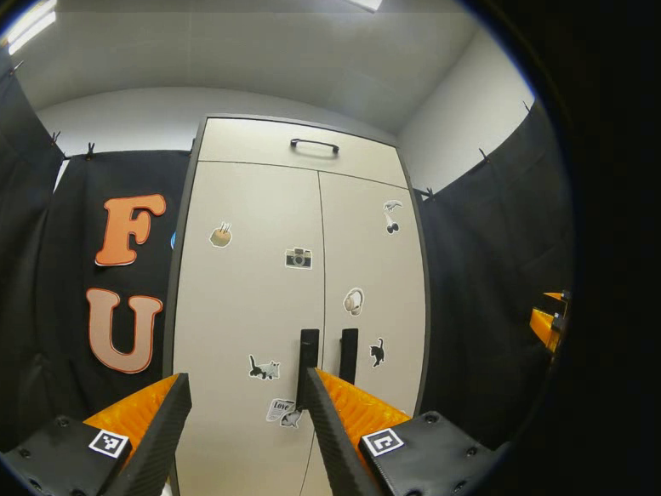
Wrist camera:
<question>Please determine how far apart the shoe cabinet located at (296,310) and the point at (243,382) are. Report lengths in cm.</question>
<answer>Approx. 16.2 cm.</answer>
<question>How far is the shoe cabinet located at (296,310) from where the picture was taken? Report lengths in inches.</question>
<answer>Approx. 17.5 in.</answer>
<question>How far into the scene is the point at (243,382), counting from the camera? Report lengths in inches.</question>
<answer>Approx. 14.5 in.</answer>
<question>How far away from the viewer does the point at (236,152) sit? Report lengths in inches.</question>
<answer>Approx. 20.2 in.</answer>
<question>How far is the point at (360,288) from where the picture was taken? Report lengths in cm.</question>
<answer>Approx. 48.5 cm.</answer>
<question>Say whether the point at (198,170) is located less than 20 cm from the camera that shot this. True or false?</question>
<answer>False.</answer>
